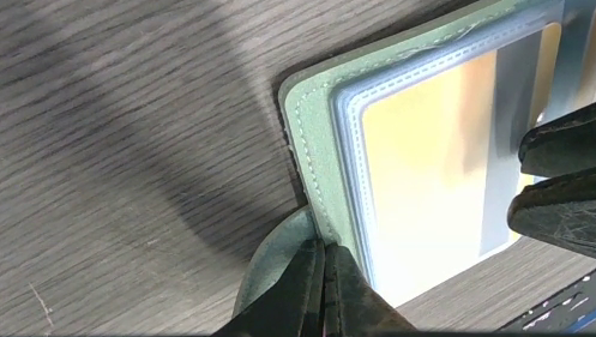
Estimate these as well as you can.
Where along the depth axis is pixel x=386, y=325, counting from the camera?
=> 8.3 centimeters.
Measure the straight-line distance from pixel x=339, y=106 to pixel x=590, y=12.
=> 6.8 centimeters.
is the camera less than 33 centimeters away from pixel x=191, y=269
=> Yep.
